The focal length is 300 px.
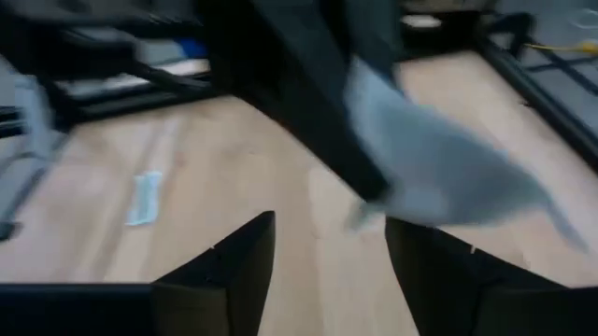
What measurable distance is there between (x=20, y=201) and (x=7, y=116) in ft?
0.900

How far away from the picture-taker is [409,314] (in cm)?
25.7

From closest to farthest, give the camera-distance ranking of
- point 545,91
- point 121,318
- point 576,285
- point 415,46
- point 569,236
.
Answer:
point 121,318 → point 576,285 → point 569,236 → point 545,91 → point 415,46

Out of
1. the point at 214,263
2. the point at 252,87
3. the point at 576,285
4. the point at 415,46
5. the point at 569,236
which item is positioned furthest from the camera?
the point at 415,46

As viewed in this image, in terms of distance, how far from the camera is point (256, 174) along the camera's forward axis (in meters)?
0.400

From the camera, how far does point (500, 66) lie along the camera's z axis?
1.473 ft

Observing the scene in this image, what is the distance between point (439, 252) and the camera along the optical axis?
7.1cm

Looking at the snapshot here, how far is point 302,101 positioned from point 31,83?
1.989 feet

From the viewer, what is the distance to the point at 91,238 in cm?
37.4

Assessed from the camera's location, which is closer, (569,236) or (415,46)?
(569,236)

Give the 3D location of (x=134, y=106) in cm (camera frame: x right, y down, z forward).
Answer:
(-30.4, -11.7, 55.1)

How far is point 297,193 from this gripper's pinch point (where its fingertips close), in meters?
0.257

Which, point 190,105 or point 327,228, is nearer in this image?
point 327,228

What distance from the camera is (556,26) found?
6.791ft

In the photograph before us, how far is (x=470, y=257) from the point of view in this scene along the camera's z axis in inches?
2.67

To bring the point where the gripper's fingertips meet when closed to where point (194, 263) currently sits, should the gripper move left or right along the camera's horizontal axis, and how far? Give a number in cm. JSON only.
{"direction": "left", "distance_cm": 3.4}

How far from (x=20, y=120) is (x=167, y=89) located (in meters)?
0.322

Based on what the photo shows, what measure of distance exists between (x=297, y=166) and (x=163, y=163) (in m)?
0.206

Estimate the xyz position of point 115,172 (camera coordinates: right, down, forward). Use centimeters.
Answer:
(-27.8, 0.2, 45.3)

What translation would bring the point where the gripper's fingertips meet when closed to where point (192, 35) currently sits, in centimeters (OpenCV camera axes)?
(-5.0, -6.9, 0.3)

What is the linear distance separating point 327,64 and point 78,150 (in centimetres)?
57.9

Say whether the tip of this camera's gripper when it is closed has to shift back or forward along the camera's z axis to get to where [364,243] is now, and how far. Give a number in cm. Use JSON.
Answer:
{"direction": "forward", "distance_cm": 19.9}

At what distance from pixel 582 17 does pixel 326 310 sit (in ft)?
9.522

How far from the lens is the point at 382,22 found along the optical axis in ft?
0.273

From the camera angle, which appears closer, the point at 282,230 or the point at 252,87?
the point at 252,87

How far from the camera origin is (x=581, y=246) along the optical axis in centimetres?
26.8

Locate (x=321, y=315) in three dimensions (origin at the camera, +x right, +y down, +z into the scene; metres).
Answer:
(0.020, 0.129, 0.269)
